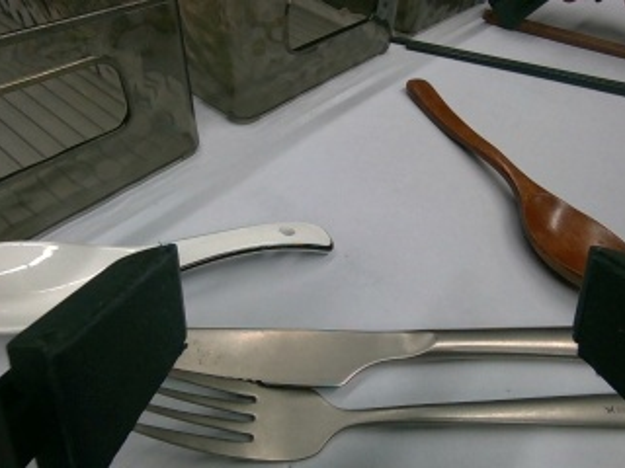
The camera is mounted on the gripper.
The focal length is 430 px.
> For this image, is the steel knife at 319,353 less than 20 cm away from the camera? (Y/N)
Y
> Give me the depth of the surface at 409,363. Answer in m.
about 0.150 m
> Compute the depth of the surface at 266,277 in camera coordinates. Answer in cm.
about 17.3 cm
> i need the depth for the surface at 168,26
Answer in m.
about 0.173 m
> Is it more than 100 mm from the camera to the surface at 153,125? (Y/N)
Y
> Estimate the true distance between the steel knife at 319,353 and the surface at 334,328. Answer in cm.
about 1.4 cm
